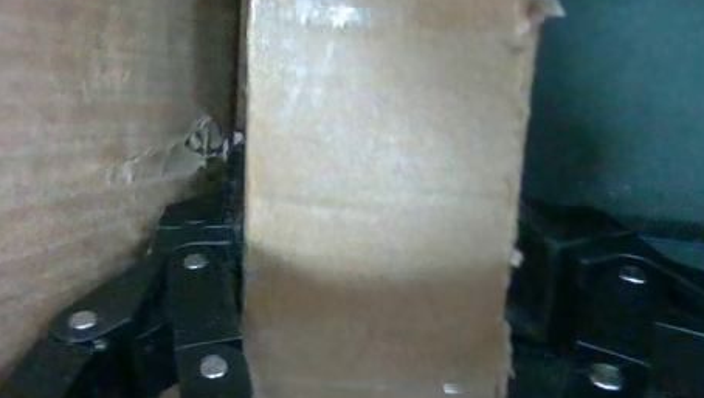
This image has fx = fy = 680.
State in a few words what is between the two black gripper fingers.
A brown cardboard piece
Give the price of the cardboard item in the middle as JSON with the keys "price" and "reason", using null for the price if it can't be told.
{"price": null, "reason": "The price can't be told from the photo."}
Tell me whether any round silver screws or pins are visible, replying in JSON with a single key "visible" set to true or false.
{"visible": true}
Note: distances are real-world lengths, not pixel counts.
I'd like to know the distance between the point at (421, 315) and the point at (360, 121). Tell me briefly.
~3.7 cm
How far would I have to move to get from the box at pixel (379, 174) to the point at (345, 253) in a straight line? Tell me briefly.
Best guess: 1.6 cm.
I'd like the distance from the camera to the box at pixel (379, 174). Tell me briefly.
It's about 12.0 cm away.
